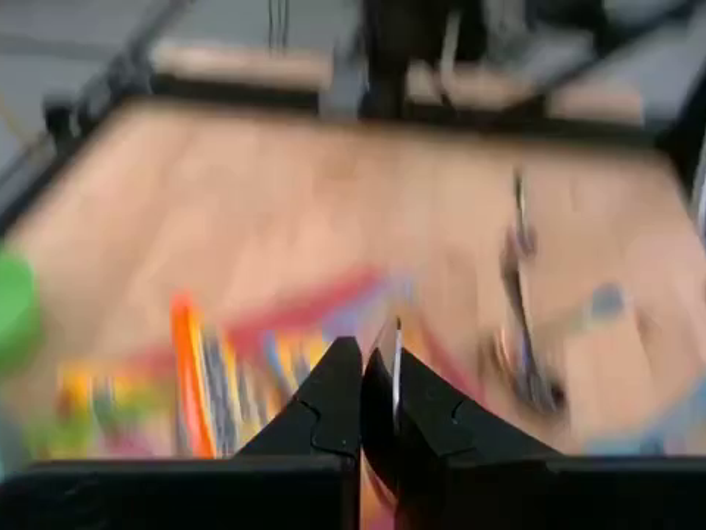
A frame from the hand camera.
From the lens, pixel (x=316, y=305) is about 14 inches away.
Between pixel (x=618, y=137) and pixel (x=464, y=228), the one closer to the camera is pixel (x=464, y=228).
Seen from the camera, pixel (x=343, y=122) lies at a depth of 25 inches.
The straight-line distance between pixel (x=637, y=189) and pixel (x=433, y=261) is 11 inches.
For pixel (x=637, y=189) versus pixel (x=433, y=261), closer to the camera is pixel (x=433, y=261).
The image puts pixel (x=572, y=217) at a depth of 21 inches.
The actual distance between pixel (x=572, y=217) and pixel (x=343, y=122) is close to 12 inches.
